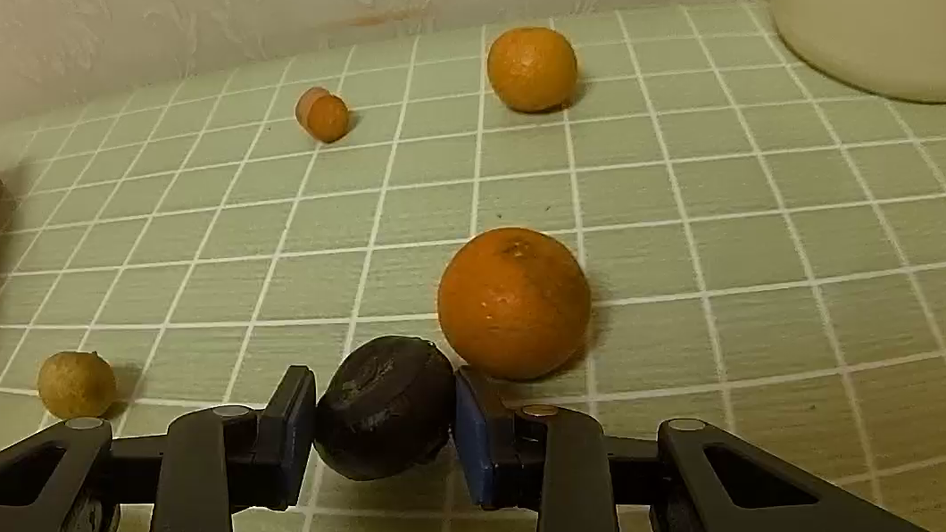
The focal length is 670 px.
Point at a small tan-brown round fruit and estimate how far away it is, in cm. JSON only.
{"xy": [74, 384], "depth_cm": 19.6}
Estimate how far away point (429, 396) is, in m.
0.132
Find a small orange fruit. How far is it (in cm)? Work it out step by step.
Pixel: (516, 299)
Endpoints: (438, 289), (588, 318)
Size in the image = sqrt((588 - 438)**2 + (318 - 289)**2) = 153 px
True size ~ 4.1 cm
Depth = focal length * true size / size in the image = 670 * 4.1 / 153 = 18.0 cm
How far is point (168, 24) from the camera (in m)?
0.415
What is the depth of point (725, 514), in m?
0.063
